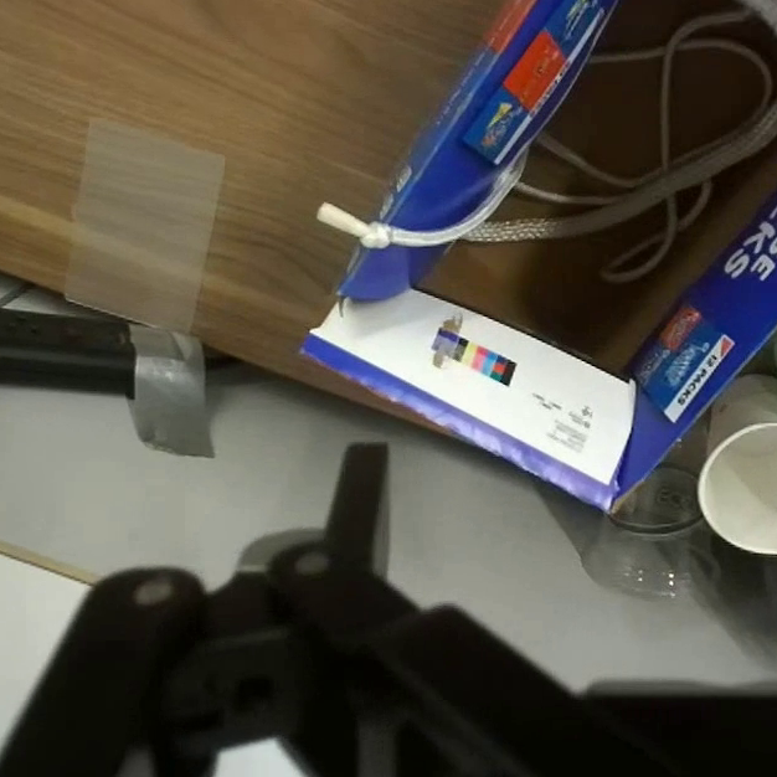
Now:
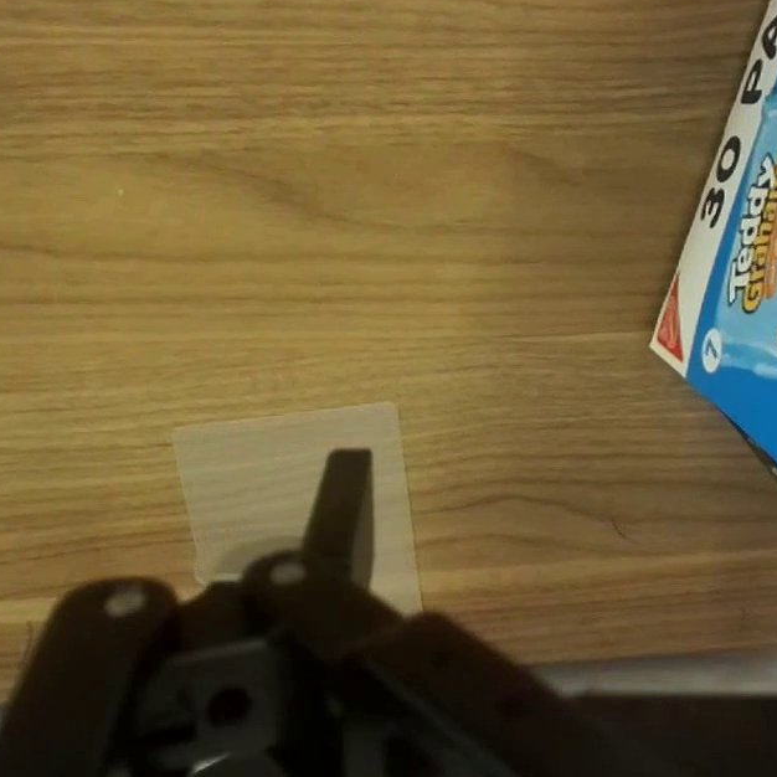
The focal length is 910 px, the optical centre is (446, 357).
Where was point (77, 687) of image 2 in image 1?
on the gripper
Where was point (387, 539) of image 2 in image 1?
[192, 241]
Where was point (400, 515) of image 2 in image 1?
[204, 229]
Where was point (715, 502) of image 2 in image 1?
hidden
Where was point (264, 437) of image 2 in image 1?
[143, 145]
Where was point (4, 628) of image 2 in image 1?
out of view
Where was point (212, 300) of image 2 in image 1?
[142, 49]
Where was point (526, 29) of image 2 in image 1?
out of view
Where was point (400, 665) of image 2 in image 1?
on the gripper
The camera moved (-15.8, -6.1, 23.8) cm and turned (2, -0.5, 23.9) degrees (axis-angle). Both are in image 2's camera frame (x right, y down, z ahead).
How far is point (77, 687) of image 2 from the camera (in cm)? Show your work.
Same point in image 1: it moves with the camera, so can't triangulate
Depth by eye ≈ 9.2 cm
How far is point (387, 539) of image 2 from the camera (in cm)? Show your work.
Same point in image 1: (192, 241)
Lens distortion: small
Without the rotation = (192, 241) rotated by (-2, 0.5, -23.9) degrees = (182, 383)
Disparity in x = 182 − 387 = -205 px
Pixels from centre = 182 − 446 = -264 px
Depth = (focal length × move right − pixels from centre × move ahead) ÷ disparity = (910 × (-15.8) − (-264) × 23.8) ÷ (-205) = (-14378 − (-6283.2)) ÷ (-205) = -8094.8 ÷ (-205) = 39.5 cm
